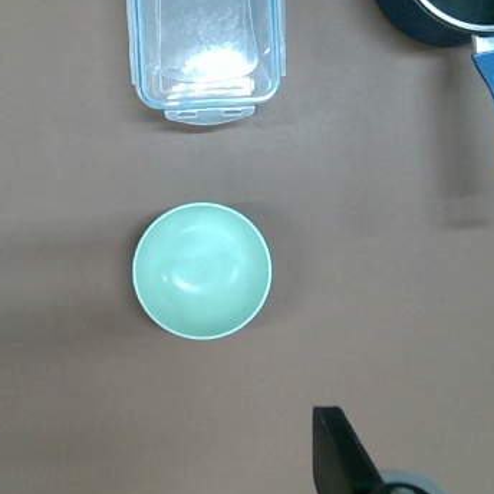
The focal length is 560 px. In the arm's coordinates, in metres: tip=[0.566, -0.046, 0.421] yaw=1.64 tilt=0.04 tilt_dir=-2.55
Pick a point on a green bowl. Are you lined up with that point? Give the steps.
Green bowl: at (201, 260)
Spot straight below the gripper: (182, 242)
Gap right in the image ≈ 0.020 m
Gap up in the image ≈ -0.019 m
Image right, in the arm's axes = (cos(yaw), sin(yaw)) = (cos(1.64), sin(1.64)) = (-0.069, 0.998)
Image up, in the arm's axes = (-sin(yaw), cos(yaw)) = (-0.998, -0.069)
Move = gap right * image right + gap up * image up = 0.020 * (-0.069, 0.998) + (-0.019) * (-0.998, -0.069) = (0.018, 0.021) m
Target = tip + move = (0.566, -0.046) + (0.018, 0.021) = (0.584, -0.025) m
Length of the move = sqrt(0.018^2 + 0.021^2) = 0.028 m
Lined up (within 0.02 m)? 0.028 >= 0.02, so no
